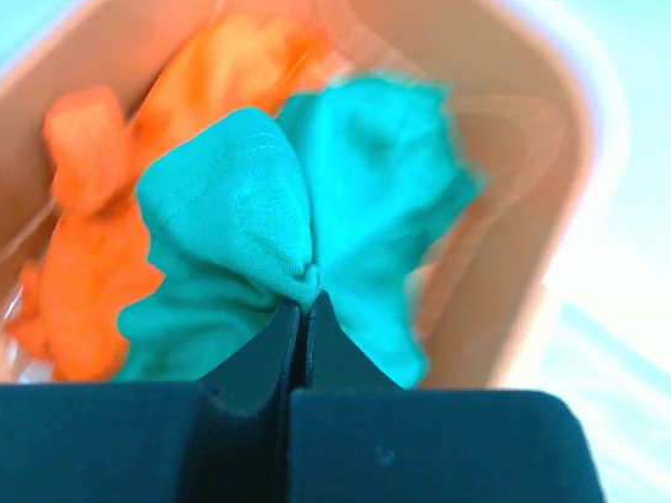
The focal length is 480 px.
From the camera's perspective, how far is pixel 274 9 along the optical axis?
0.351 m

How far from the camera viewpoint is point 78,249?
10.63 inches

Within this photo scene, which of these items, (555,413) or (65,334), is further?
(65,334)

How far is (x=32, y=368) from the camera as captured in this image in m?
0.300

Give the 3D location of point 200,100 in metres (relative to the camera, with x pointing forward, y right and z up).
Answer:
(0.292, -0.084, 0.094)

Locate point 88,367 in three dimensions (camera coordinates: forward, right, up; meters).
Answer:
(0.253, -0.132, -0.062)

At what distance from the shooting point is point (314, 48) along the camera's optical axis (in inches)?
14.90

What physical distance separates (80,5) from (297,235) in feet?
0.553

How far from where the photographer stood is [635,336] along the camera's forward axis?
483mm

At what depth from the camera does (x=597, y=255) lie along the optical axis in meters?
0.456

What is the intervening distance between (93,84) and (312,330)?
219 mm

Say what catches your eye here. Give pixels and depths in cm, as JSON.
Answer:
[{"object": "bright green t-shirt", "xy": [240, 217], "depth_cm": 14.3}, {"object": "orange t-shirt", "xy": [94, 272], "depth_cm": 26.8}]

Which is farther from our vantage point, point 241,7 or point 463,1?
point 241,7

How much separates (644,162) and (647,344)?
198mm

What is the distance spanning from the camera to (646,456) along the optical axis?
1.514ft

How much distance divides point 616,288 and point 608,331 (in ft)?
0.147

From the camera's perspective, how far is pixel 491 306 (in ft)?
0.933

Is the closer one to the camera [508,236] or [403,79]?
[508,236]
